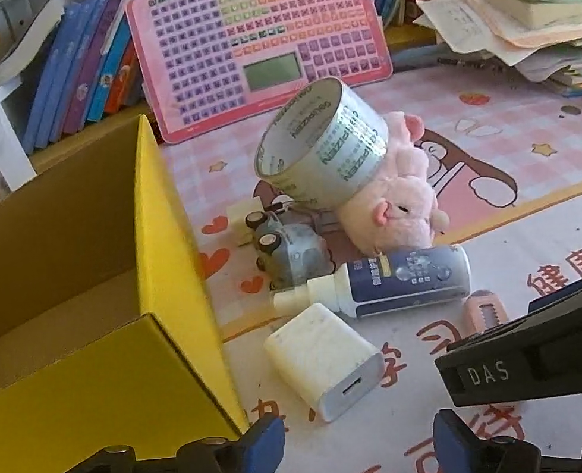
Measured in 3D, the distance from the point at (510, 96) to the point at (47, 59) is 24.8 in.
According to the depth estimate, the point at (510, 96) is 18.9 in from the camera.
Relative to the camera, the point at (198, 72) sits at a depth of 21.2 in.
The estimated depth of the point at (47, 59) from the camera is 21.5 in.
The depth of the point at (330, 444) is 8.1 in.
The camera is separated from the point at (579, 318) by 3.5 in.
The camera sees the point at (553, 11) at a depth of 16.5 in.
